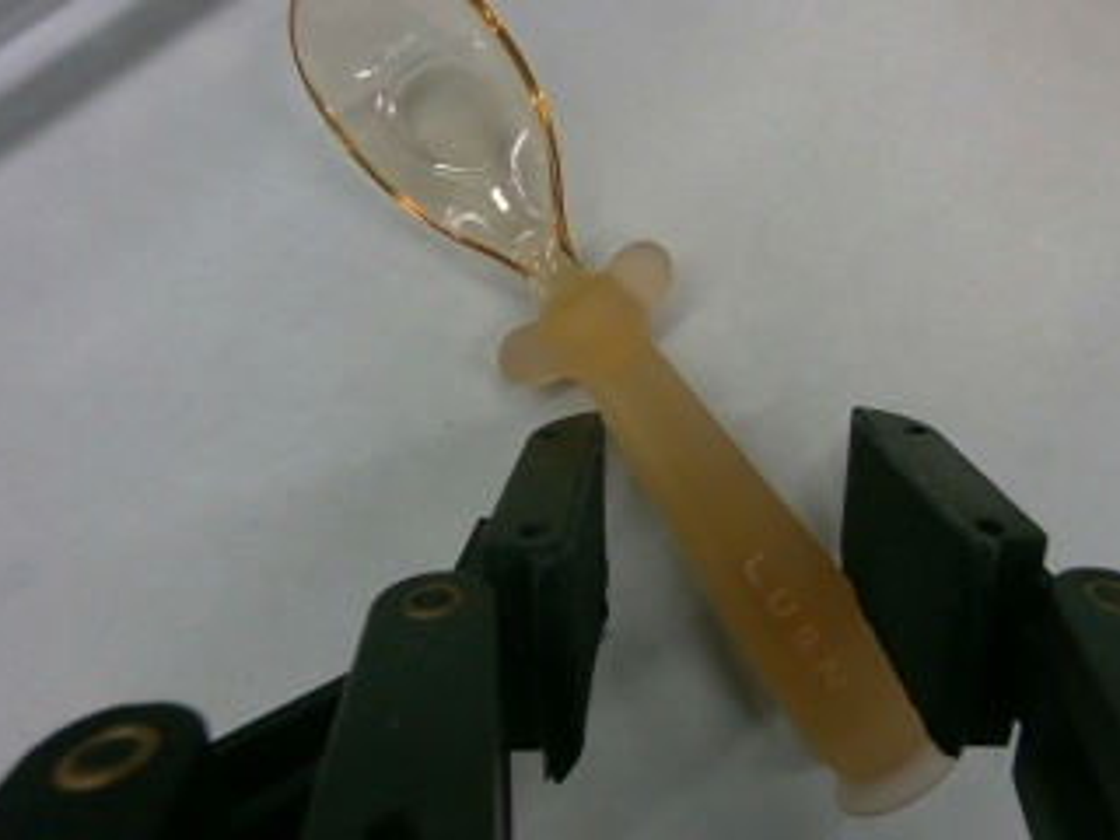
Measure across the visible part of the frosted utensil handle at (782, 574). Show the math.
Actual size ≈ 7.8 cm
Endpoints: (559, 284), (937, 774)
Size in pixels = √((937 − 559)² + (774 − 284)²) = 619 px
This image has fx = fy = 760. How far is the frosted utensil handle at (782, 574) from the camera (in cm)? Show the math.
Depth = focal length × actual size ÷ size in pixels = 760 × 7.8 ÷ 619 = 9.6 cm
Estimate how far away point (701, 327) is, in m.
0.113
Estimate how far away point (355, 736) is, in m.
0.051
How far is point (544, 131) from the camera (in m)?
0.111
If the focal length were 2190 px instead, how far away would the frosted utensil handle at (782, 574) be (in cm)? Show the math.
Depth = focal length × actual size ÷ size in pixels = 2190 × 7.8 ÷ 619 = 27.6 cm
